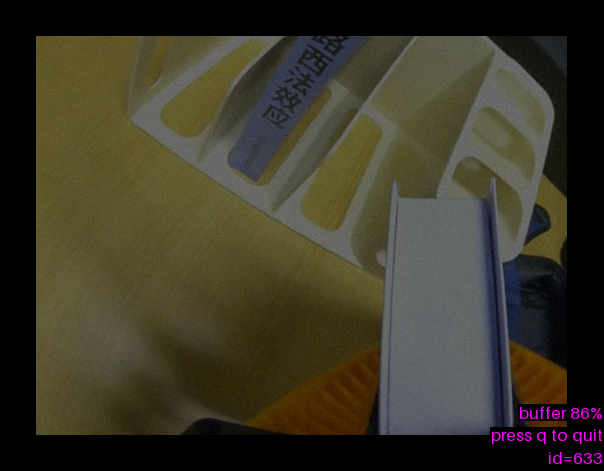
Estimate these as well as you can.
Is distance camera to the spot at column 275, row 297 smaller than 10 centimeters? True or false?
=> False.
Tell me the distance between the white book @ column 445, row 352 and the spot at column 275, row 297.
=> 23.0 centimeters.
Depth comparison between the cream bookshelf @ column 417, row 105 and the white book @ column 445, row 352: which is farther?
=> The cream bookshelf.
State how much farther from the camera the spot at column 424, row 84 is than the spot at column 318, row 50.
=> 17.6 centimeters.
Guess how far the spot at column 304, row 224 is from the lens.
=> 36.1 centimeters.
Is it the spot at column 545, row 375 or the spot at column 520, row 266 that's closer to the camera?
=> The spot at column 545, row 375.
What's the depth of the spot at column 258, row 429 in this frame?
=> 9.0 centimeters.
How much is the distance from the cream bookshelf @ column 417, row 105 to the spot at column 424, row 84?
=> 3.7 centimeters.
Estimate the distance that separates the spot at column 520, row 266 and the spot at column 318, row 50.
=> 38.8 centimeters.
